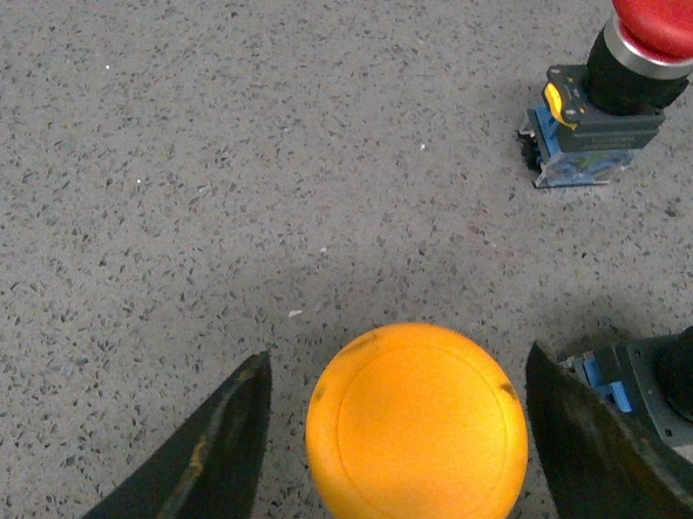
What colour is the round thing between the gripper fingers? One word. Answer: Orange
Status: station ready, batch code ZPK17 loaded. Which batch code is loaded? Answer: The loaded batch code is ZPK17.
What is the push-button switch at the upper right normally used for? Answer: It is pressed by hand to control a machine or an electrical circuit.
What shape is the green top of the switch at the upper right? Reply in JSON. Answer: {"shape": "round", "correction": "the top is red, not green"}
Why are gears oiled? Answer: Oil reduces friction and wear between the gear teeth.
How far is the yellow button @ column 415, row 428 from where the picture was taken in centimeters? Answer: Approximately 7.6 cm.
